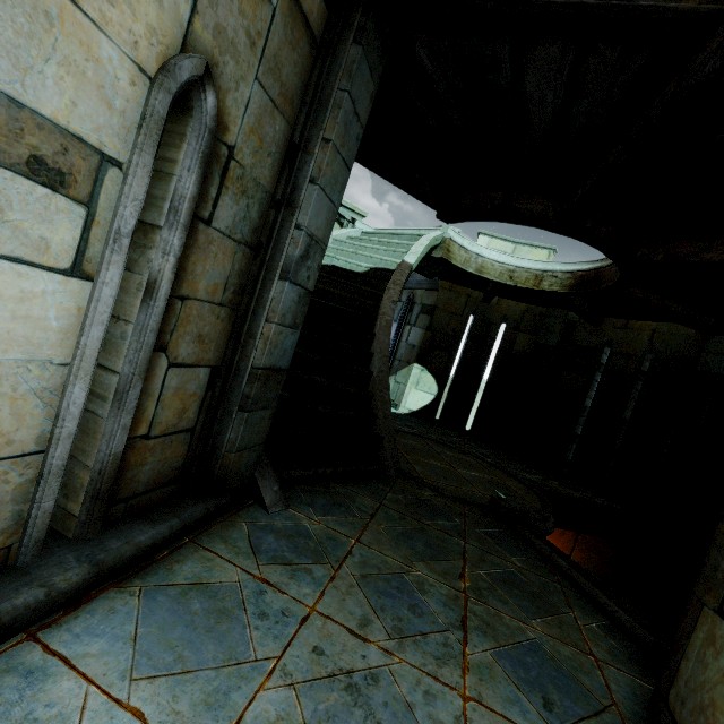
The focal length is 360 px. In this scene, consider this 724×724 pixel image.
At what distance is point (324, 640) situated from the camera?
200cm

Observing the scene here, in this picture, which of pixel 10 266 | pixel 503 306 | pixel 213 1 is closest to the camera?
pixel 10 266

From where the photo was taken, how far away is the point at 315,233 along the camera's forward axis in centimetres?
292

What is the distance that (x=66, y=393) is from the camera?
164 centimetres

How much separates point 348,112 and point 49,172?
2188mm

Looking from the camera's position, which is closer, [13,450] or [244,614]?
[13,450]

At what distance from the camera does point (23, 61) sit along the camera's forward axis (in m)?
1.19

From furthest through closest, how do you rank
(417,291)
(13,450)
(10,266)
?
(417,291) > (13,450) > (10,266)

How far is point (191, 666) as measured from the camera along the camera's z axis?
1.64 metres

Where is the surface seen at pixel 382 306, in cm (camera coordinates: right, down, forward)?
(37, -98, 636)

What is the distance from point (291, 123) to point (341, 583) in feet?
10.6

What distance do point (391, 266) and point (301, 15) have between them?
201 inches

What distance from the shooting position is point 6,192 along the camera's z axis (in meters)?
1.26

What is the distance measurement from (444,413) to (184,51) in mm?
10220

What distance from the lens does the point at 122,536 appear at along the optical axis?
208 cm

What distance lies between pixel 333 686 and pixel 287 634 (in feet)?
1.14

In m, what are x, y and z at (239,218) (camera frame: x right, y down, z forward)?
(-0.80, -0.93, 2.35)

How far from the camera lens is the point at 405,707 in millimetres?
1771

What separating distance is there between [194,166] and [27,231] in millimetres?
836

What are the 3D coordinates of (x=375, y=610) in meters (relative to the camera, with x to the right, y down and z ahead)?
(0.08, 1.62, 2.36)

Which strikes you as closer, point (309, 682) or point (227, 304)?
point (309, 682)

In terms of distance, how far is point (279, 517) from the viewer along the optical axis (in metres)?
3.08

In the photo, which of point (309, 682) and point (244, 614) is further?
point (244, 614)
